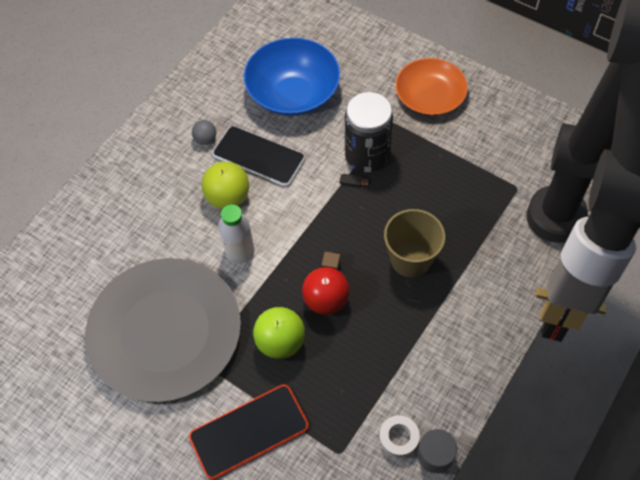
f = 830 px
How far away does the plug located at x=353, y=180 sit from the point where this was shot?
1.40 m from the camera.
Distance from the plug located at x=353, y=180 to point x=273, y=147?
Close to 0.15 m.
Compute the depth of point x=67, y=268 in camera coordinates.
1.34 m or so.
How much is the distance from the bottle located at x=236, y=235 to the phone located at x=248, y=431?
approx 0.29 m
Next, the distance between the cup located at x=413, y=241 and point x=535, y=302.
Close to 0.21 m.
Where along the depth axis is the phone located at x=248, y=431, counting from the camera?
The phone located at x=248, y=431 sits about 1.19 m away.
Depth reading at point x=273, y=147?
I'd estimate 1.44 m.
